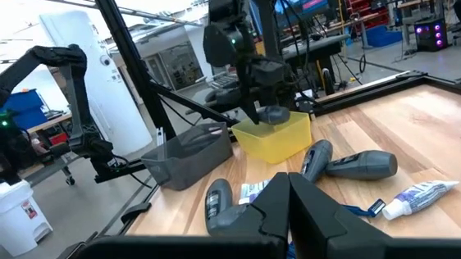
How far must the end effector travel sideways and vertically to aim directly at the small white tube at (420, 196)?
Right: 179 mm / down: 121 mm
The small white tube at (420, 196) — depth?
317 mm
